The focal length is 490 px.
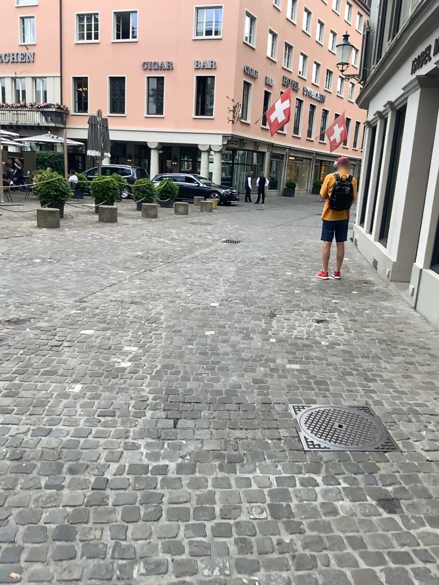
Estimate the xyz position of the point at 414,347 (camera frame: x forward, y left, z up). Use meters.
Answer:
(4.14, -1.66, -0.52)

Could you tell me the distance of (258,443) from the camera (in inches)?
102

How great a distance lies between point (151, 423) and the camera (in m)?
2.77

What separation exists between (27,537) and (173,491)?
62 cm

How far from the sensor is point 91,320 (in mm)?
4441

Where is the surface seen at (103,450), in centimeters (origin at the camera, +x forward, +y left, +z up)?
(248, 59, -84)

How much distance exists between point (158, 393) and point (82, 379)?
55cm

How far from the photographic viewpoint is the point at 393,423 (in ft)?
9.38

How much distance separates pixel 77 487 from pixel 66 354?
5.39 ft

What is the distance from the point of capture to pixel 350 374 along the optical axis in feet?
11.6

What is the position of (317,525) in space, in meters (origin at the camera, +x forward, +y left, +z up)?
(1.98, -0.40, -0.97)

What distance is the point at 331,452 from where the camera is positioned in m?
2.53

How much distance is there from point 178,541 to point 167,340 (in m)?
2.31

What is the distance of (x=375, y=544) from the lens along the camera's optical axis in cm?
189

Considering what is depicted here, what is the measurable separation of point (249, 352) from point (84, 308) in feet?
5.81

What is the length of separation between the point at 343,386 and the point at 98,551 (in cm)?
203

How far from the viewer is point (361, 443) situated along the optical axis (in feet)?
8.64

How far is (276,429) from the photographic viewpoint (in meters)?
2.74
